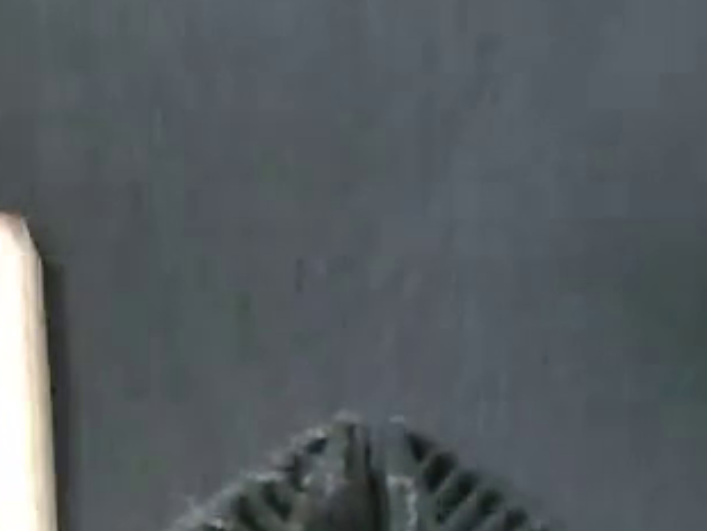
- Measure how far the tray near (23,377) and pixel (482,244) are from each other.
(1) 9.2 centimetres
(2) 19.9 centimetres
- (1)
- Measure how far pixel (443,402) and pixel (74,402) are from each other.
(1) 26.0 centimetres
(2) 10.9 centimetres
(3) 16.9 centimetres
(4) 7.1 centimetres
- (4)
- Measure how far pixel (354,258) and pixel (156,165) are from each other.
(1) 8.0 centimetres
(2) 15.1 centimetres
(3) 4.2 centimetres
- (3)
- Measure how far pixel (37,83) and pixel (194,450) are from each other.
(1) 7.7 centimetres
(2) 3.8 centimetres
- (1)
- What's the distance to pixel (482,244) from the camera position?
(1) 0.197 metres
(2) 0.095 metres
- (1)
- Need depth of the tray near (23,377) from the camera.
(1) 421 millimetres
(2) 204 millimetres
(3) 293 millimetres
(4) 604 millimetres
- (2)
